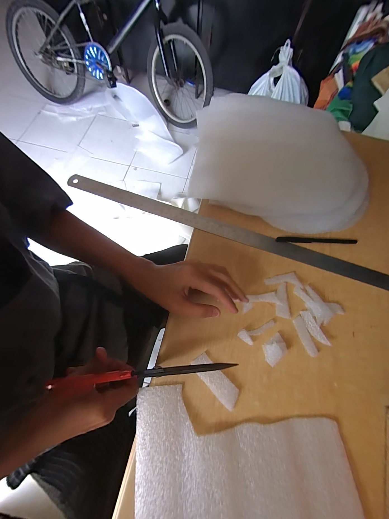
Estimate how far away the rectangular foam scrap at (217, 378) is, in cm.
27.5
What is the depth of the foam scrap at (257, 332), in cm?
29.7
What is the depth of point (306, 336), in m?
0.295
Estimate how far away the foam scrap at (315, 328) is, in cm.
30.0
